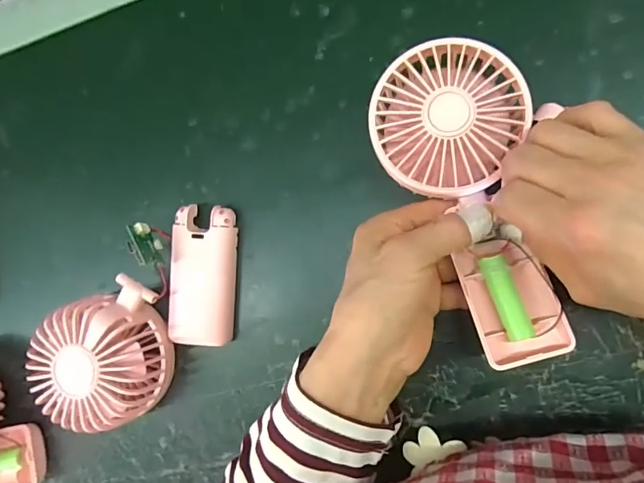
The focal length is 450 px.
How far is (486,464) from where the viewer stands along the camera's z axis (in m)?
0.218

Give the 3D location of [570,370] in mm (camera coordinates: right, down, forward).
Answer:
(154, 80, 270)

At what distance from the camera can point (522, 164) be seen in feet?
0.707

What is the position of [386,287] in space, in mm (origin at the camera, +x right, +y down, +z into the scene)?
(31, 22, 217)

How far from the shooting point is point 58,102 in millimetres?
349

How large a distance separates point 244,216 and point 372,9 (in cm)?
16.5

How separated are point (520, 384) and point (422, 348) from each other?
8.5 centimetres

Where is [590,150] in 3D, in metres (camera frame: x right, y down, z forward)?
(0.123, -0.042, 0.199)

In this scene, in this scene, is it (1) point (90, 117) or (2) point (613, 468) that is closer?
(2) point (613, 468)

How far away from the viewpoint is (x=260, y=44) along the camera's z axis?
1.051 feet

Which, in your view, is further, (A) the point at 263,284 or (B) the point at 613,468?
(A) the point at 263,284

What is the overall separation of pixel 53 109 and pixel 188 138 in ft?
0.351

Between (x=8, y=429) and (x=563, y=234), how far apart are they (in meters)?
0.401

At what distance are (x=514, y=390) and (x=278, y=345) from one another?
0.158 m

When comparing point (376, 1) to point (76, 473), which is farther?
point (76, 473)

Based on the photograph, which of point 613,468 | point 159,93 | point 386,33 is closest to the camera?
point 613,468

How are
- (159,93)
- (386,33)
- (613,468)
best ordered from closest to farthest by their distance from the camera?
(613,468) < (386,33) < (159,93)

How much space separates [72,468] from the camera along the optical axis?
353mm

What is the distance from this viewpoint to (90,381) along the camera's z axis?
0.970 feet

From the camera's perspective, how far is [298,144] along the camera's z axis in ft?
1.016

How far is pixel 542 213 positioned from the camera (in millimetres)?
195

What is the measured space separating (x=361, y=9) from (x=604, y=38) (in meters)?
0.156

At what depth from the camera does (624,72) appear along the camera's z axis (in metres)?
0.266
